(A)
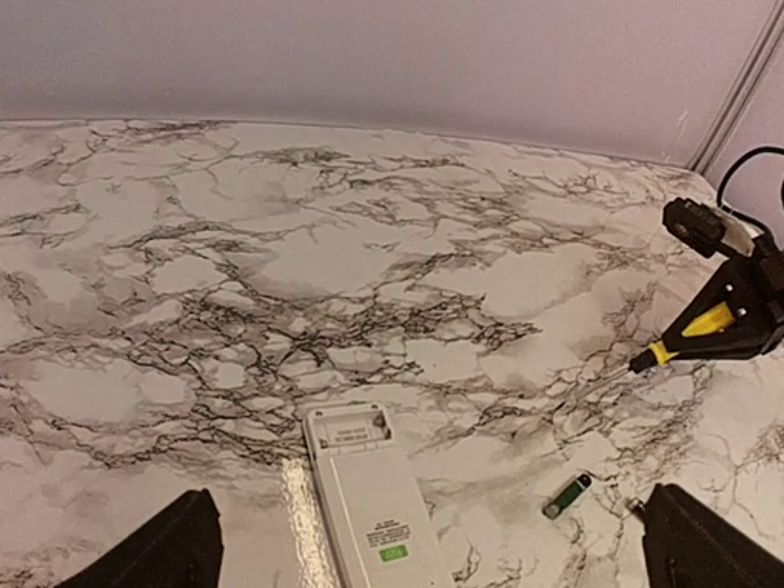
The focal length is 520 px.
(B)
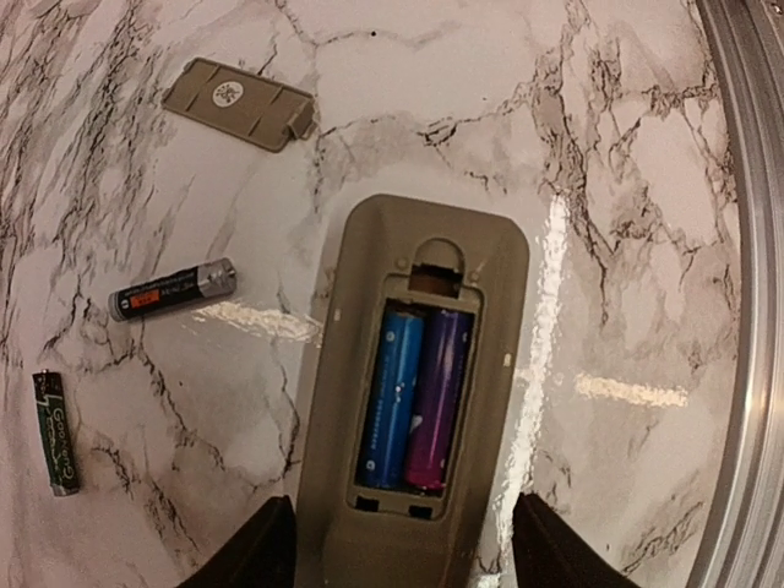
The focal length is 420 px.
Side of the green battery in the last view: left.
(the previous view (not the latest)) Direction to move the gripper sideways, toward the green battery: right.
